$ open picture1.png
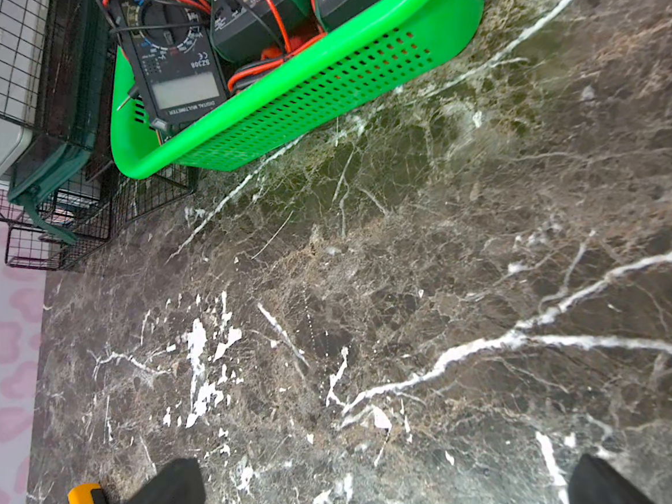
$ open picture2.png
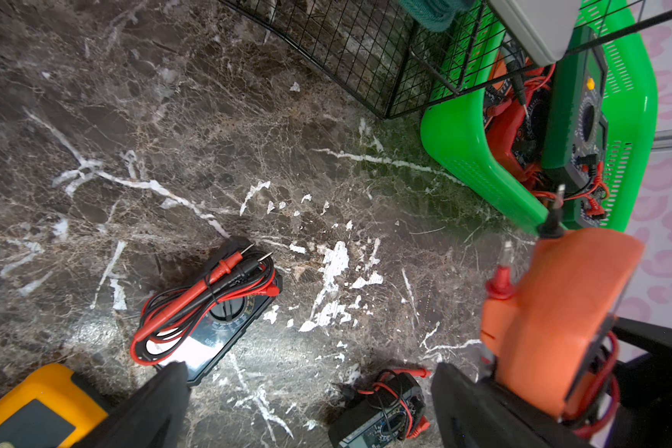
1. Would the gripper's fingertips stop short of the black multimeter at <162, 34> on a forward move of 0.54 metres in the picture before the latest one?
no
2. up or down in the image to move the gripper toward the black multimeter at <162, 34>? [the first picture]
up
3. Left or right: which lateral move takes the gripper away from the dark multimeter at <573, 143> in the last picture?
left
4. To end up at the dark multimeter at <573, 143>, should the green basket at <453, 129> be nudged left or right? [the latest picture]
right
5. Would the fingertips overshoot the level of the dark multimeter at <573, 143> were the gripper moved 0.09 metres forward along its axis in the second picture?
no
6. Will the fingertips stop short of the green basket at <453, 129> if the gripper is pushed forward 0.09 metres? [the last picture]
yes
